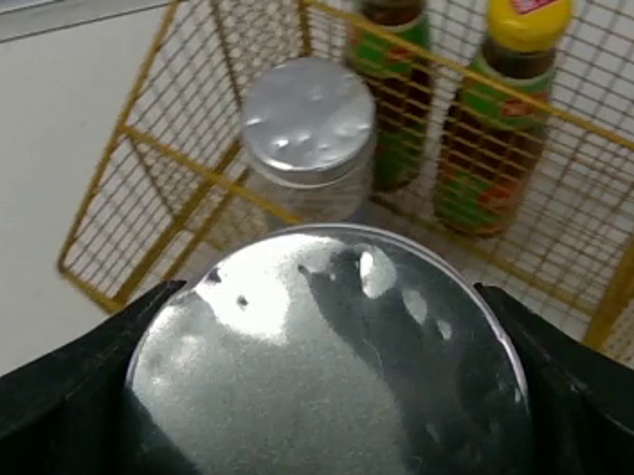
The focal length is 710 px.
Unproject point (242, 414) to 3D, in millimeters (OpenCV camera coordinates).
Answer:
(-10, 24, 99)

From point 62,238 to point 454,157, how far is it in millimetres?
279

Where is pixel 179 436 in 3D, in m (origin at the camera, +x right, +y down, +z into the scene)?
(-0.019, 0.027, 0.100)

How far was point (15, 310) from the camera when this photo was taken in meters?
0.47

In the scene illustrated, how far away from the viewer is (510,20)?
25.9 cm

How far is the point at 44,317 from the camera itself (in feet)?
1.52

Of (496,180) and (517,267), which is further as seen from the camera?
(517,267)

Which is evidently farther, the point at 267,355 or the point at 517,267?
the point at 517,267

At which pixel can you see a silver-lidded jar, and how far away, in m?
(330, 407), 0.098 m

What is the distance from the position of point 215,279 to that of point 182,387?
0.052 feet

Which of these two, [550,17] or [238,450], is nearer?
[238,450]

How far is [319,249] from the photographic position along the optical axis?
10.4 centimetres

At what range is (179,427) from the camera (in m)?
0.10

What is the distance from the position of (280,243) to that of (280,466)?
31mm

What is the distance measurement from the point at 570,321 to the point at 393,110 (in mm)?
189

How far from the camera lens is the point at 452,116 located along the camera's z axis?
337 mm

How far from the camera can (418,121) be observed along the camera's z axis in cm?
33.5

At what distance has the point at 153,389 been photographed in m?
0.10
